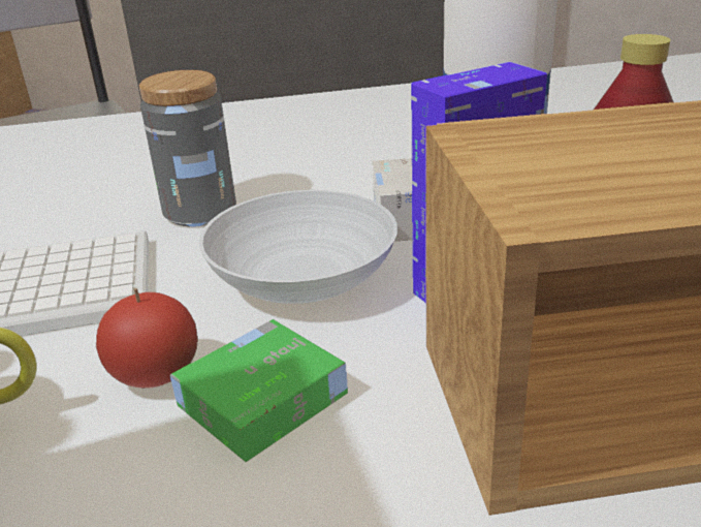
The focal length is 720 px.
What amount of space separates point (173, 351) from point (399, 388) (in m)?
0.15

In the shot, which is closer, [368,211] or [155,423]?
[155,423]

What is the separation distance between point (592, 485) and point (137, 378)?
0.29 metres

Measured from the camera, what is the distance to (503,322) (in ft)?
1.06

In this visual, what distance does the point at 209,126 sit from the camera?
2.193ft

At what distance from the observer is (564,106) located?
0.97 meters

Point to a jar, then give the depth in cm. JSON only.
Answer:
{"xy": [188, 146], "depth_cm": 66.6}

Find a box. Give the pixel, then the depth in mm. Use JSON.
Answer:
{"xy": [259, 388], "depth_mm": 449}

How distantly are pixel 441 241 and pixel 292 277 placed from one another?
0.682 ft

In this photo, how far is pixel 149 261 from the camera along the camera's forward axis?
0.66 meters

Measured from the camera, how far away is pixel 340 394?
475 mm

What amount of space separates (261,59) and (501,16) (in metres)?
1.43

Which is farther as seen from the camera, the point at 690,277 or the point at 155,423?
the point at 690,277

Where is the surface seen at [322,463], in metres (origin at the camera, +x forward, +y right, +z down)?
(0.429, -0.017, 0.119)

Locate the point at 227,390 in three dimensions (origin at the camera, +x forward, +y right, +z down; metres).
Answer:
(0.449, -0.077, 0.079)

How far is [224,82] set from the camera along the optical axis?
1883mm

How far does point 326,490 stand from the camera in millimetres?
410

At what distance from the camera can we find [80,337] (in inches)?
21.93

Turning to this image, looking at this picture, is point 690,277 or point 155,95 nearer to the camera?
point 690,277

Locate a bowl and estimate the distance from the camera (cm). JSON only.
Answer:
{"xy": [298, 244], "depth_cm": 65.4}
